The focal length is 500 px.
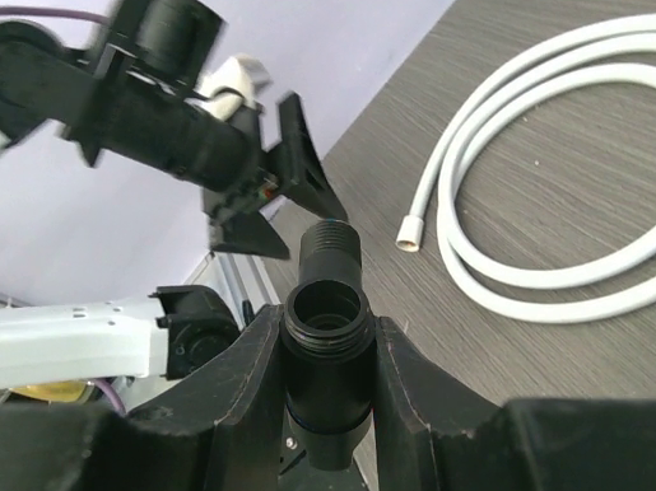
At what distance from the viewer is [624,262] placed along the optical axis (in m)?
0.319

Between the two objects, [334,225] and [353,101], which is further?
[353,101]

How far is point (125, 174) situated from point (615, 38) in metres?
0.582

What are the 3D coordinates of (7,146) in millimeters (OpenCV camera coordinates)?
(-200, -61, 314)

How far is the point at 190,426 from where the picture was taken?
0.214 feet

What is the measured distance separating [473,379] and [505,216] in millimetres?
141

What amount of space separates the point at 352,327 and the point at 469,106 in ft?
1.417

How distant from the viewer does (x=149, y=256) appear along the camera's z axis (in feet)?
2.462

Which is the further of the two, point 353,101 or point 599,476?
point 353,101

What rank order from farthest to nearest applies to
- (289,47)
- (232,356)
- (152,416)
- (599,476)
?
(289,47), (232,356), (152,416), (599,476)

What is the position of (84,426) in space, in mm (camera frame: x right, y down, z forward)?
(-17, 13, 35)

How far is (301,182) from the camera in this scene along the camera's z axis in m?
0.384

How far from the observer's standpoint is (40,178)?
64.3 cm

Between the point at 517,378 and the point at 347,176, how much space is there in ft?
1.125

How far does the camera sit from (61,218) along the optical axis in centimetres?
67.7

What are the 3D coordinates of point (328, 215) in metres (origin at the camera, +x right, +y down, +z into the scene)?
(0.000, -0.025, 0.424)

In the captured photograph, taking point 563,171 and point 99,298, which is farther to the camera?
point 99,298

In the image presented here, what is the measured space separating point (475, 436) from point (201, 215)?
0.735 meters

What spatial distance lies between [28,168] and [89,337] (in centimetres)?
34.7

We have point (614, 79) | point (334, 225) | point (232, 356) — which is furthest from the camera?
point (614, 79)

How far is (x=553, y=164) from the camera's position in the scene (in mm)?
412

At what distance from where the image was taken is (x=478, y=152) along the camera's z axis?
1.558 feet

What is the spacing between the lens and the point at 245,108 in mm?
423
